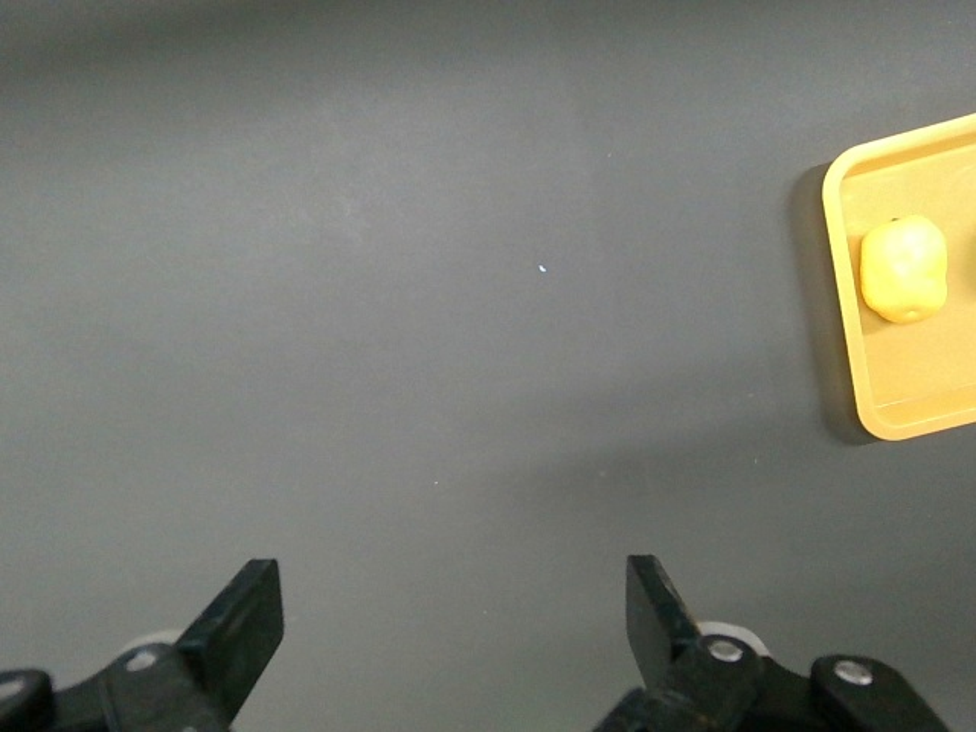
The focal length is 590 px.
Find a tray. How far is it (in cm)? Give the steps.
Position in the image: (912, 372)
Endpoints: (899, 134), (899, 438)
Size in pixels = 438 − 134 = 304 px
Real size ≈ 26.5 cm
Depth = focal length × real size / size in pixels = 590 × 26.5 / 304 = 51.4 cm
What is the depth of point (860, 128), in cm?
51.3
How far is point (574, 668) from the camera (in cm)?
60.0
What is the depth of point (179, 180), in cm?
52.4
